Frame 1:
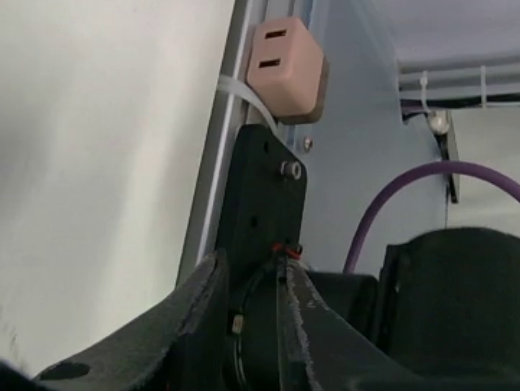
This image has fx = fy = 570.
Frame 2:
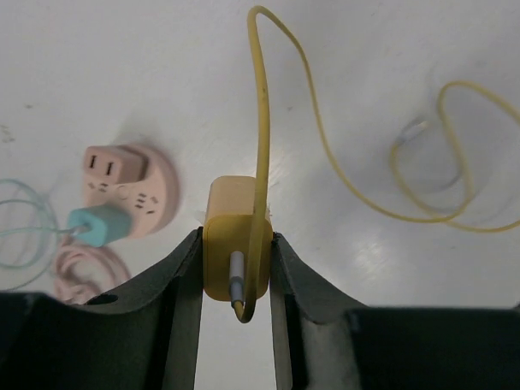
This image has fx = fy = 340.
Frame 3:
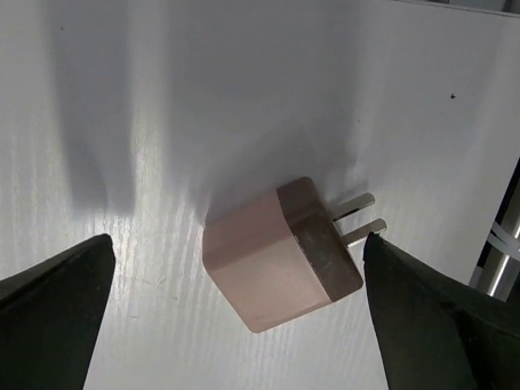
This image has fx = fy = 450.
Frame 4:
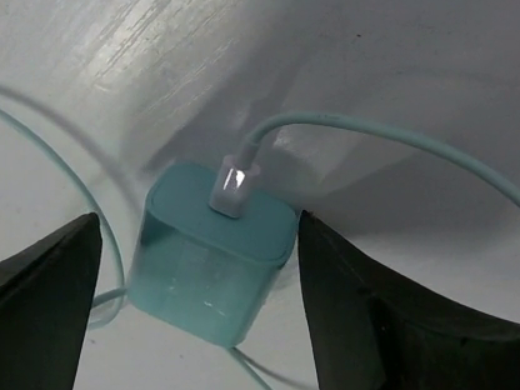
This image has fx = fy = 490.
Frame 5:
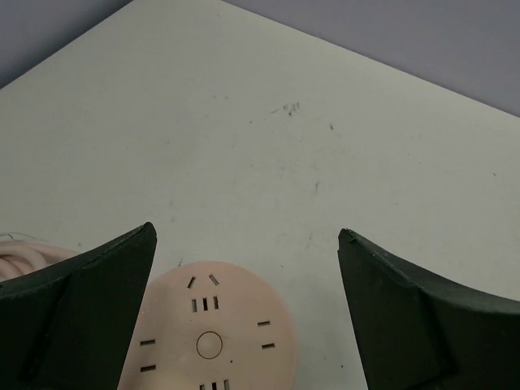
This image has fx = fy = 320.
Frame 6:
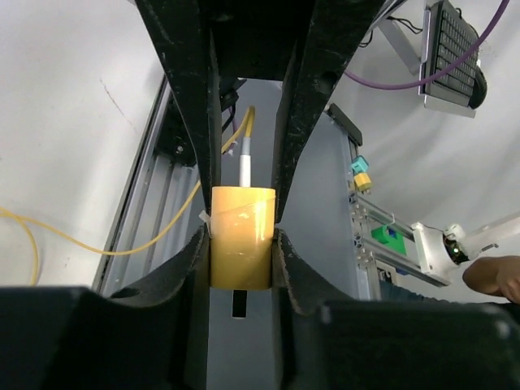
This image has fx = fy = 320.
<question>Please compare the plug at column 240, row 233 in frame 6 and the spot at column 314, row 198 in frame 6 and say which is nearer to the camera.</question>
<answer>the plug at column 240, row 233 in frame 6</answer>
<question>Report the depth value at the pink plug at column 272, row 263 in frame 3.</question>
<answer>14.8 cm</answer>
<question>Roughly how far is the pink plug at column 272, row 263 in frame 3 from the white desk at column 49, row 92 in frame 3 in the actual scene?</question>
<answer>9.1 cm</answer>
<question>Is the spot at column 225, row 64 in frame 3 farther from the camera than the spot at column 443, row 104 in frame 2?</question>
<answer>nope</answer>
